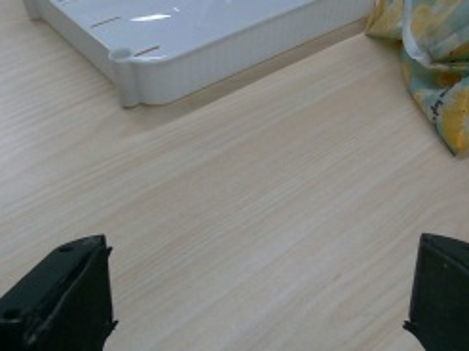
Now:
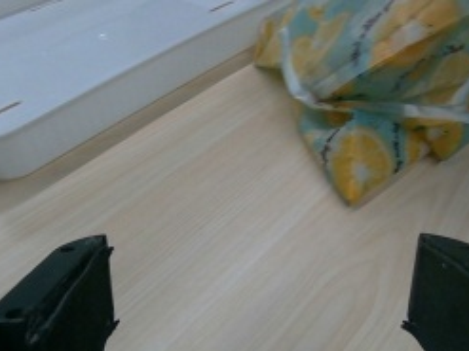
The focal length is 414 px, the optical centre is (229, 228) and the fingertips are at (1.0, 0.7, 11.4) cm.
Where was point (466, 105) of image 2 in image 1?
out of view
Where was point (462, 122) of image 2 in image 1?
out of view
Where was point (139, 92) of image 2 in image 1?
[268, 43]
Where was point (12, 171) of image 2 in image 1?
[158, 98]
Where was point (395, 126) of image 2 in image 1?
out of view
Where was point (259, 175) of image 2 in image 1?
[371, 123]
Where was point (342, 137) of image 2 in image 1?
[456, 92]
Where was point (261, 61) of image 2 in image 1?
[373, 29]
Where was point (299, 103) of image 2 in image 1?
[411, 65]
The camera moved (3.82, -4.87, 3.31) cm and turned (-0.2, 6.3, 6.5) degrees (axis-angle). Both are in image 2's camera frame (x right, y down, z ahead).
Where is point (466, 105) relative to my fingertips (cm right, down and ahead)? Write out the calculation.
In image 1: out of view, so can't triangulate
Depth by eye ≈ 25.3 cm
Right of the camera = (x - centre x) · depth / focal length = (466 - 229) · 25.3 / 414 = 14.5 cm
Down from the camera = (y - centre y) · depth / focal length = (105 - 228) · 25.3 / 414 = -7.5 cm
From the fingertips = (right, down, depth) - fingertips = (14.5, -7.5, 25.3) - (1.0, 0.7, 11.4) = (13.5, -8.2, 13.9) cm
Is that point where the fingertips would close? no
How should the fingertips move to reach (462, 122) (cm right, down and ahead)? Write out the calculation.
In image 1: out of view, so can't triangulate
Depth by eye ≈ 24.8 cm
Right of the camera ≈ 14.1 cm
Down from the camera ≈ -6.4 cm
From the fingertips = (right, down, depth) - fingertips = (14.1, -6.4, 24.8) - (1.0, 0.7, 11.4) = (13.1, -7.1, 13.4) cm
Is that point where the fingertips would close? no
